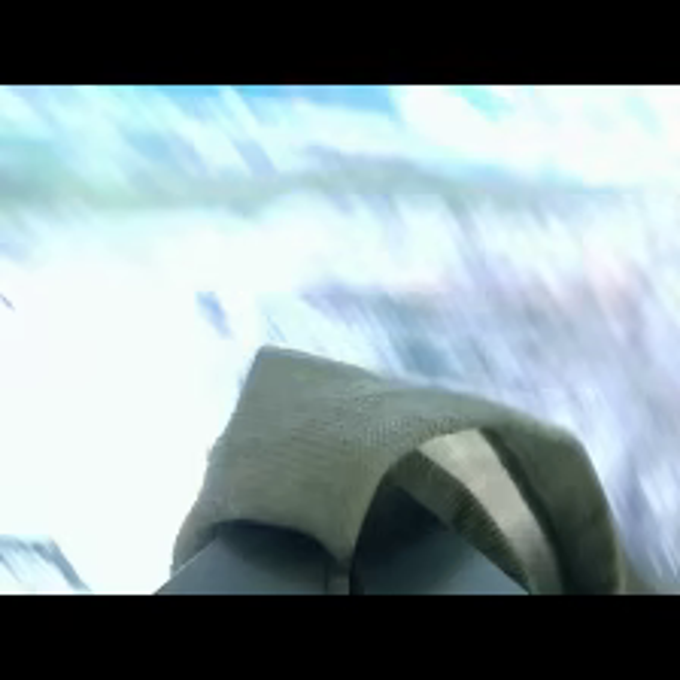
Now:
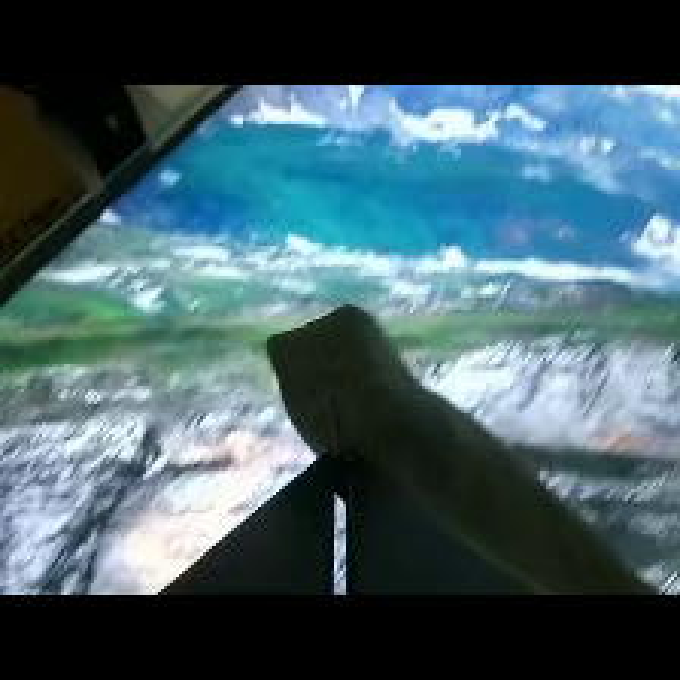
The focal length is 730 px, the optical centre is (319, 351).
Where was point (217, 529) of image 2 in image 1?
[8, 364]
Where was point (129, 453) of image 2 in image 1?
out of view
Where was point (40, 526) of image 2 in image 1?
out of view
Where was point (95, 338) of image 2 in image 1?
out of view
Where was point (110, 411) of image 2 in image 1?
out of view
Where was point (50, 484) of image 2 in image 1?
out of view
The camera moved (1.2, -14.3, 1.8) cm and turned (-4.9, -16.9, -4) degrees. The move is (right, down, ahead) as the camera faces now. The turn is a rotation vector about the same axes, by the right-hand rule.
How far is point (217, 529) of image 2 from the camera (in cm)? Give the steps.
In image 1: (8, 364)
Lens distortion: small
Without the rotation = (8, 364) rotated by (4.9, 16.9, 4) degrees = (241, 289)
Disparity in y = 289 - 529 = -240 px
Pixels from centre = 289 - 351 = -62 px
Depth = (focal length × move down - pixels from centre × move ahead) / disparity = (730 × (-14.3) - (-62) × 1.8) / (-240) = (-10439 - (-111.6)) / (-240) = -10327.4 / (-240) = 43.0 cm
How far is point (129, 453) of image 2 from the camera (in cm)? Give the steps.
In image 1: out of view, so can't triangulate
Estimated depth ≈ 44.8 cm
